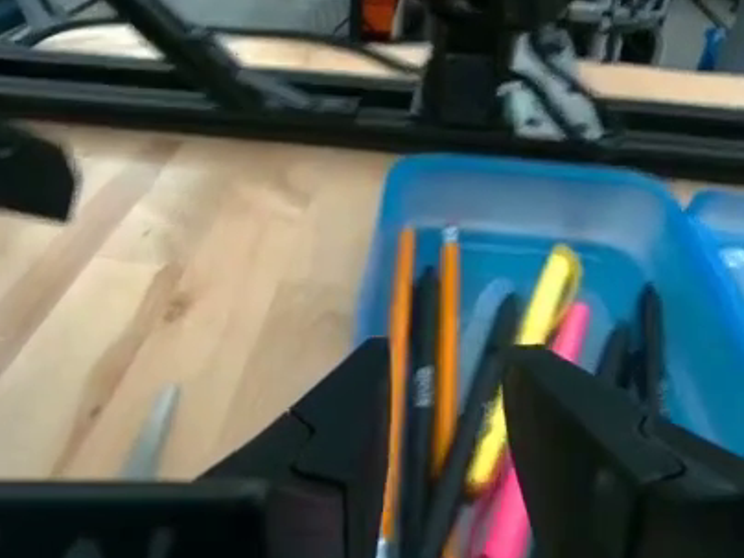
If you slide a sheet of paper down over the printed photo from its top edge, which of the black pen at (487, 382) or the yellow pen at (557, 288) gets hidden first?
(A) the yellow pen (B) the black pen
A
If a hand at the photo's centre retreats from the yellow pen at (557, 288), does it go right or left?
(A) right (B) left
B
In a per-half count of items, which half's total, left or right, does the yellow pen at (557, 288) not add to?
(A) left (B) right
A
